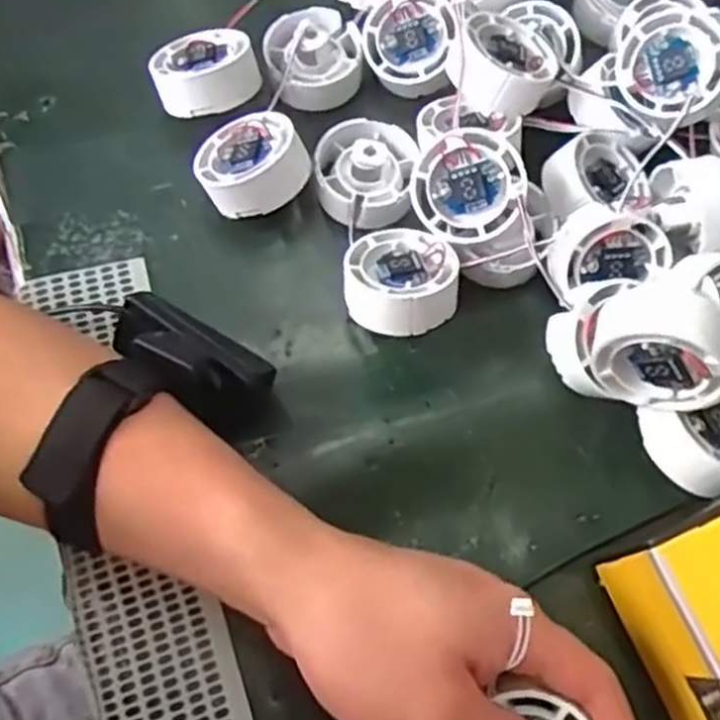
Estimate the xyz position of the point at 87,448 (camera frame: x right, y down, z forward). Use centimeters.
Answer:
(-10.0, 3.1, 29.4)

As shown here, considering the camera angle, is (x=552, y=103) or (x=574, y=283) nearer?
(x=574, y=283)

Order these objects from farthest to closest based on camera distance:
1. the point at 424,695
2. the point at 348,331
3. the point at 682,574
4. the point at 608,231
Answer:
the point at 348,331, the point at 608,231, the point at 682,574, the point at 424,695

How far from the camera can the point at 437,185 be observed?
0.36m

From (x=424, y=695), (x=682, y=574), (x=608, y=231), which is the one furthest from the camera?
(x=608, y=231)

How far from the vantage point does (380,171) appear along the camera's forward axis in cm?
39.1

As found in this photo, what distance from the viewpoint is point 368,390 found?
374mm

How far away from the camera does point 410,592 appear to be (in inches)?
10.49

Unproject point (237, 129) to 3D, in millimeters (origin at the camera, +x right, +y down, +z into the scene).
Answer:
(-64, -121, 396)

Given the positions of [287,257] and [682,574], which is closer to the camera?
[682,574]

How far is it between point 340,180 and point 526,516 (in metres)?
0.19

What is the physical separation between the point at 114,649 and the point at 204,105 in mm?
257

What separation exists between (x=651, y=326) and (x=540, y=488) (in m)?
0.10

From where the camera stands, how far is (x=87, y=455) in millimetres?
293

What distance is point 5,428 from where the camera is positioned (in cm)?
30.0

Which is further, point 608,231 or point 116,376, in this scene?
point 608,231

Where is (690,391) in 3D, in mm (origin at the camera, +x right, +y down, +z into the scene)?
(138, 13, 317)

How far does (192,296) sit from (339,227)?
83 millimetres

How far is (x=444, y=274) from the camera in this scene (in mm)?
355

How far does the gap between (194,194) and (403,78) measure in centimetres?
13.0

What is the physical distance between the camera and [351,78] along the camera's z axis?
0.42 metres

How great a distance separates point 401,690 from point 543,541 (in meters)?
0.12

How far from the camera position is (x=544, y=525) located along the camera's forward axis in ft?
1.16
